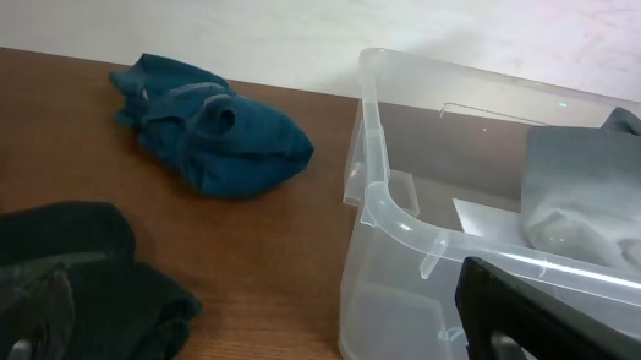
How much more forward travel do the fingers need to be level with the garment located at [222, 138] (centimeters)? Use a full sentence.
Looking down the gripper's axis, the fingertips are behind the garment located at [222, 138] by 25.0 cm.
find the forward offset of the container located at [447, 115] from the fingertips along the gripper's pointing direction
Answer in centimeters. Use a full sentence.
The fingertips would draw level with the container located at [447, 115] after a forward move of 31.5 cm.
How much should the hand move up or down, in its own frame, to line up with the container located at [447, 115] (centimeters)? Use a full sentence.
For the arm to point straight at the container located at [447, 115], its up/down shift in the gripper's frame is 8.8 cm down.
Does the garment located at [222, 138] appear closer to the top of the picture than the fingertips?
Yes.
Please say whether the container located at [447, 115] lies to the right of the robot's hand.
Yes.
